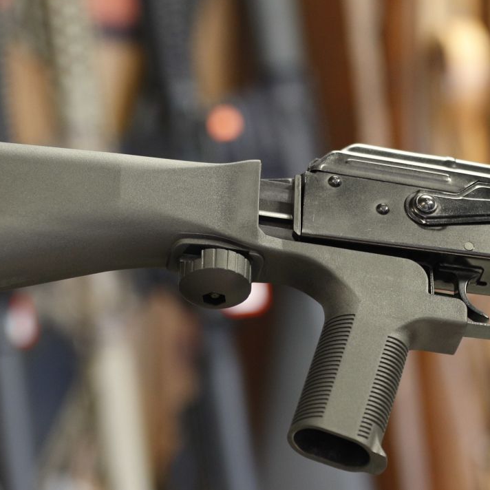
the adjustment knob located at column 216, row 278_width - 4.6 cm
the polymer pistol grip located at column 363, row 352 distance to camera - 97.3 cm
